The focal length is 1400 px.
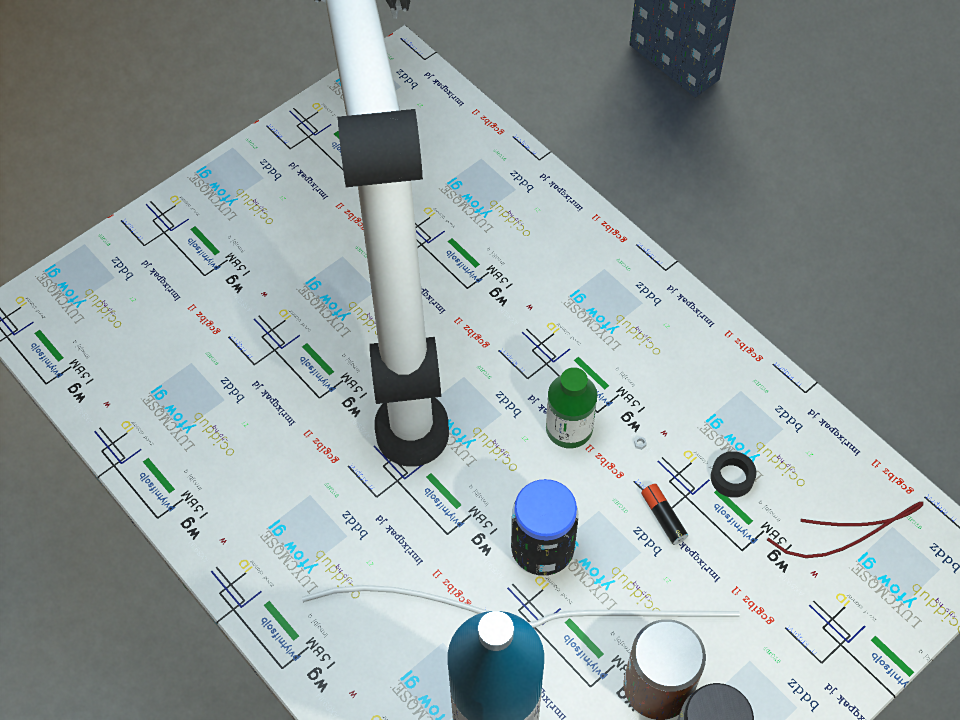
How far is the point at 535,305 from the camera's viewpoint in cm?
172.5

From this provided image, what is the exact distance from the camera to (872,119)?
115.29 inches

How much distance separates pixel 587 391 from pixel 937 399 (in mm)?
1273

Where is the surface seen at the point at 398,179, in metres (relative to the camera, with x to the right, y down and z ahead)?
(-0.074, -0.164, 1.269)

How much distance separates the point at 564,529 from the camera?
145.6 cm

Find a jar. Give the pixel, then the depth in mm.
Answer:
(544, 527), 1456 mm

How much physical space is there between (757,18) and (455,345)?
1685 mm

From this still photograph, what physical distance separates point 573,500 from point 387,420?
259mm

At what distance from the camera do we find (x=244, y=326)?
5.624 feet

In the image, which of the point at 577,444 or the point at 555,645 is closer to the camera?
the point at 555,645

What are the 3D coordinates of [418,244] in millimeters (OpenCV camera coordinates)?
(-78, -147, 1773)

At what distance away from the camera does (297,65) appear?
3018mm

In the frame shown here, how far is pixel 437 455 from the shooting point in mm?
1615

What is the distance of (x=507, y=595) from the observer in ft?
5.044

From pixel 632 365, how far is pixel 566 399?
0.535 ft

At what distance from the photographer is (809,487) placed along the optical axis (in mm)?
1599

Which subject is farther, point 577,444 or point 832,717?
point 577,444

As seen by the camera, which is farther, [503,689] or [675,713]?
[675,713]
